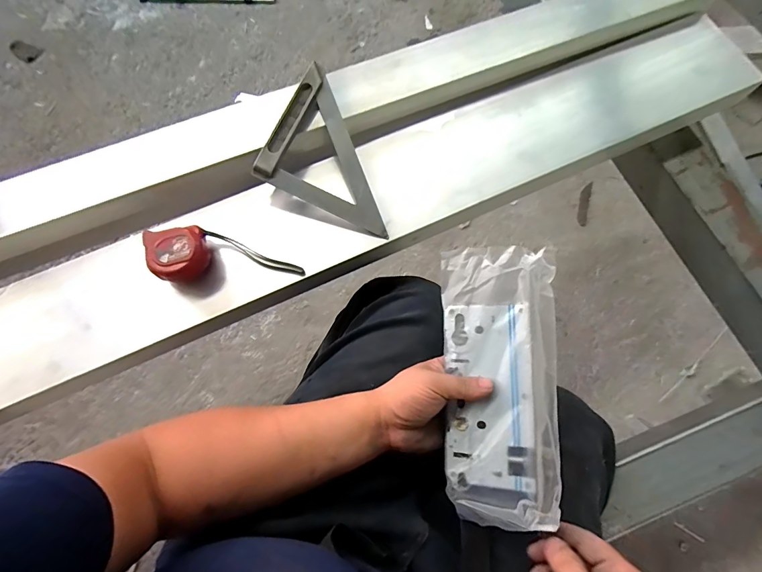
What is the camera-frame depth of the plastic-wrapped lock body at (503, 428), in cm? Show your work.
Edges: (497, 247), (505, 530)
Actual size parallel to the image plane ≈ 27.7 cm
Apparent size = √((505 - 497)² + (530 - 247)²) = 283 px
Focal length ≈ 380 px
Depth = focal length × actual size / apparent size = 380 × 27.7 / 283 = 37.2 cm
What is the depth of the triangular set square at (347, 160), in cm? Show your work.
Edges: (253, 161), (387, 237)
Actual size parallel to the image plane ≈ 20.3 cm
Apparent size = √((387 - 253)² + (237 - 161)²) = 154 px
Depth = focal length × actual size / apparent size = 380 × 20.3 / 154 = 50.1 cm
